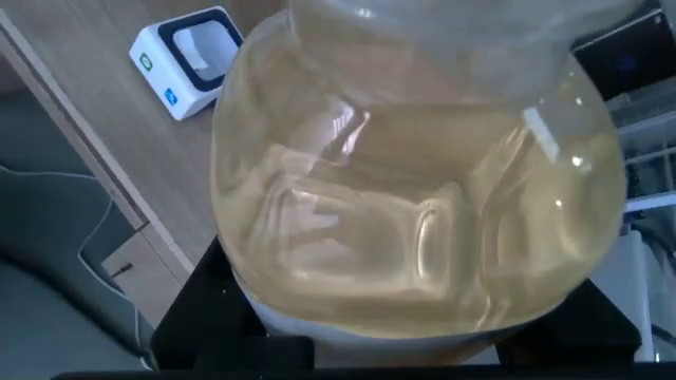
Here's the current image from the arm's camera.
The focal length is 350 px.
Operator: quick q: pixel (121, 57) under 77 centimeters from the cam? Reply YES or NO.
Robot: YES
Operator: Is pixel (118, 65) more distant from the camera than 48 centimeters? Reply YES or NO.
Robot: NO
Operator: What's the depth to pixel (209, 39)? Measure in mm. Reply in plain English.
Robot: Seen from the camera, pixel (209, 39) lies at a depth of 420 millimeters.
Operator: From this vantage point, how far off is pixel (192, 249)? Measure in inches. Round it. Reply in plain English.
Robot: Measured from the camera, pixel (192, 249) is 15 inches away.
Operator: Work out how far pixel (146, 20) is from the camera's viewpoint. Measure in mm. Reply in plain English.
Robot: Looking through the camera, pixel (146, 20) is about 408 millimeters away.
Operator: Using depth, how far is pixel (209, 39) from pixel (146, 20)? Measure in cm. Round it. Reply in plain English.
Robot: As the crow flies, pixel (209, 39) to pixel (146, 20) is 8 centimeters.
